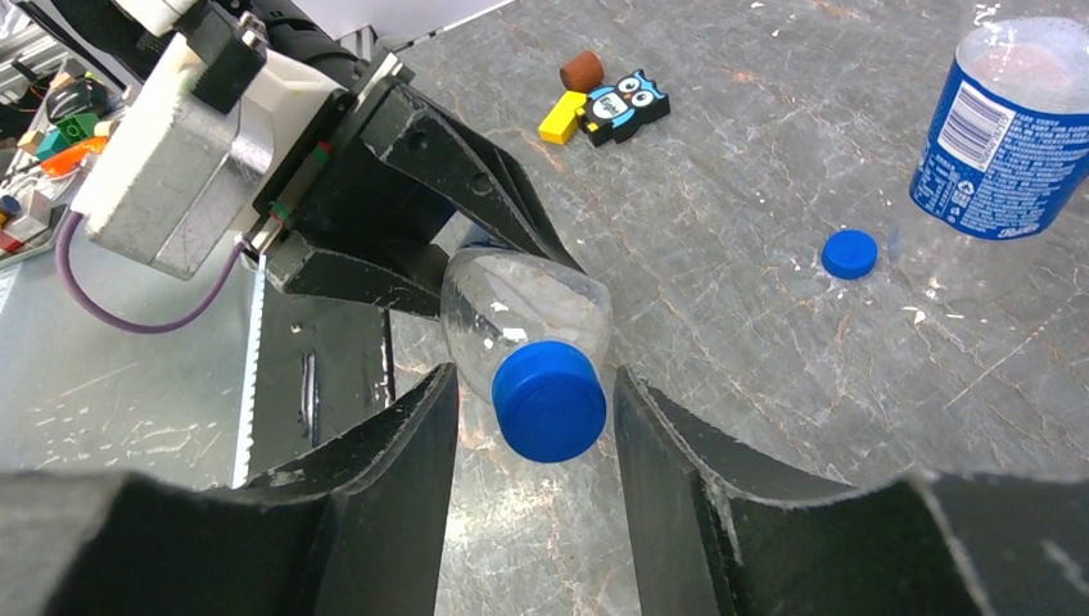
Q1. Towing the blue cap near (546, 388) and the yellow block near (557, 127) away from the lens together, is the blue cap near (546, 388) the trailing one?
A1. yes

Q2. If a horizontal line sweeps down the photo from its top edge, which would it touch first, the yellow block near (557, 127) or the blue cap near (546, 388)?
A2. the yellow block

Q3. With a close-up lens at one fixed working distance, which of the bottle near (527, 311) or the blue cap near (546, 388) would take less scanning to image completely?
A3. the blue cap

